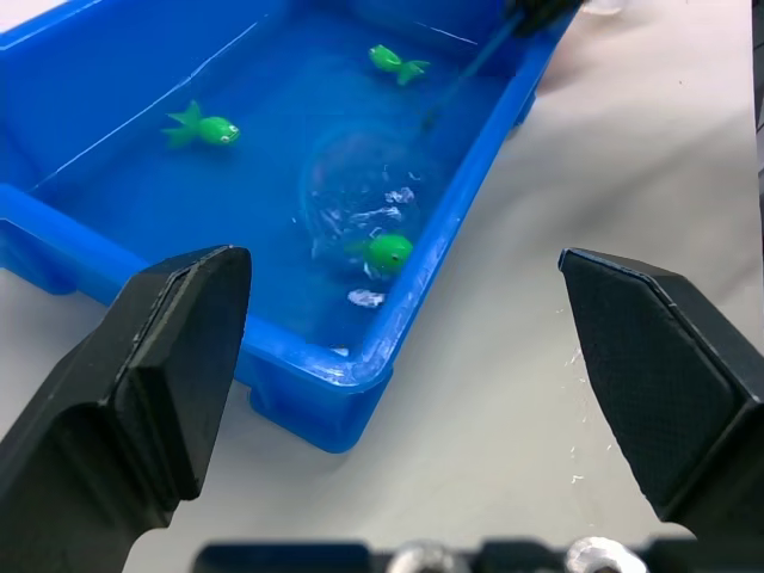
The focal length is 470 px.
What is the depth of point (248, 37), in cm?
29.9
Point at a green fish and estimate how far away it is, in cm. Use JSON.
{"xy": [383, 56], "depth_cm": 31.0}
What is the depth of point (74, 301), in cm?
20.8
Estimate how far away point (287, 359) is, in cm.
13.7
